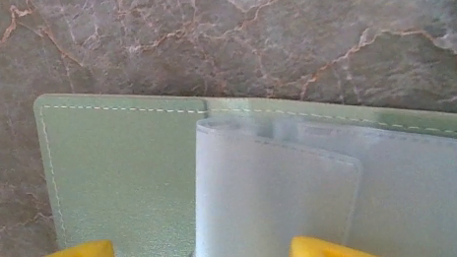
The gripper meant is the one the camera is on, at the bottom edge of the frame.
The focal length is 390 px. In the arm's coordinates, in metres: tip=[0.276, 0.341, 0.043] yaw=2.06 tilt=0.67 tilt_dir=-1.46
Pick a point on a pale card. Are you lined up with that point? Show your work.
Pale card: at (273, 211)
Where the gripper would land if lowered straight down: (240, 222)
Offset right in the picture ~ 0.009 m
Offset up in the picture ~ 0.006 m
Picture right, in the arm's axes = (cos(yaw), sin(yaw)) = (cos(2.06), sin(2.06)) = (-0.470, 0.883)
Picture up, in the arm's axes = (-sin(yaw), cos(yaw)) = (-0.883, -0.470)
Move = offset right * picture right + offset up * picture up = 0.009 * (-0.470, 0.883) + 0.006 * (-0.883, -0.470) = (-0.010, 0.005) m
Target = tip + move = (0.276, 0.341) + (-0.010, 0.005) = (0.266, 0.346) m
Length of the move = sqrt((-0.010)**2 + 0.005**2) = 0.011 m
Lined up (within 0.02 m)? 0.011 < 0.02, so yes
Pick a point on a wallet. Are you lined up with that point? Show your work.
Wallet: at (125, 162)
Where the gripper would land if lowered straight down: (240, 222)
Offset right in the picture ~ -0.049 m
Offset up in the picture ~ 0.007 m
Picture right, in the arm's axes = (cos(yaw), sin(yaw)) = (cos(2.06), sin(2.06)) = (-0.470, 0.883)
Picture up, in the arm's axes = (-sin(yaw), cos(yaw)) = (-0.883, -0.470)
Move = offset right * picture right + offset up * picture up = -0.049 * (-0.470, 0.883) + 0.007 * (-0.883, -0.470) = (0.017, -0.047) m
Target = tip + move = (0.276, 0.341) + (0.017, -0.047) = (0.293, 0.294) m
Length of the move = sqrt(0.017**2 + (-0.047)**2) = 0.050 m
Lined up (within 0.02 m)? 0.050 >= 0.02, so no
